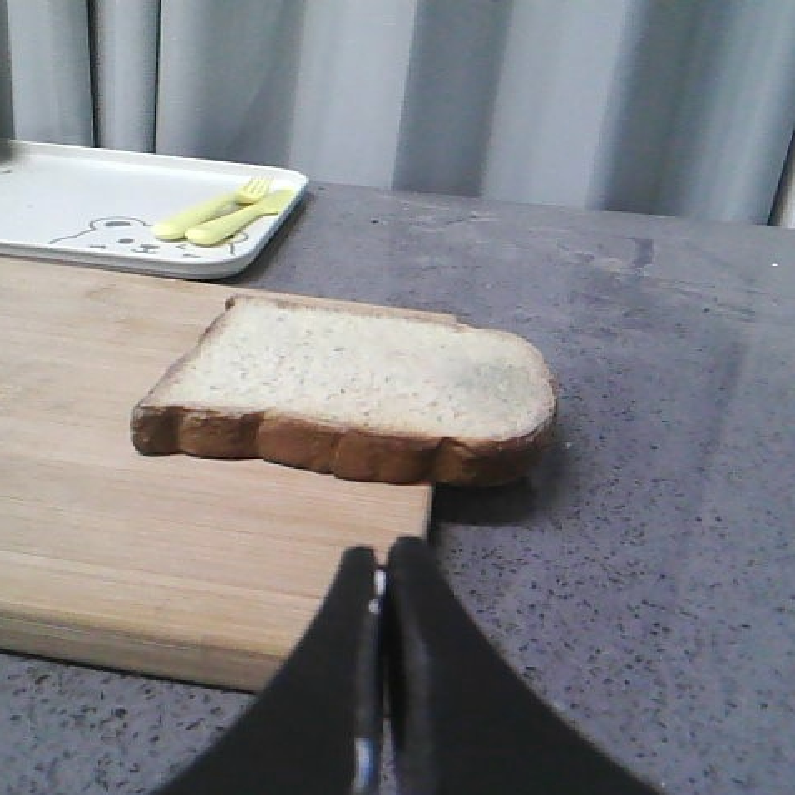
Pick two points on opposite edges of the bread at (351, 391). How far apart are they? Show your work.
Real size ≈ 13.5 cm
Endpoints: (170, 369), (553, 417)
Size in pixels = sqrt((553 - 170)^2 + (417 - 369)^2) = 386 px
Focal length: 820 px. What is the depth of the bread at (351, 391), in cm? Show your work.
Depth = focal length * real size / size in pixels = 820 * 13.5 / 386 = 28.7 cm
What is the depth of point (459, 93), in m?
0.715
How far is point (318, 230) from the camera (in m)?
0.587
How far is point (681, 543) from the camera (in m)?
0.276
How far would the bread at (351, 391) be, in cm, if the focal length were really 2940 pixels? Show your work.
Depth = focal length * real size / size in pixels = 2940 * 13.5 / 386 = 102.8 cm
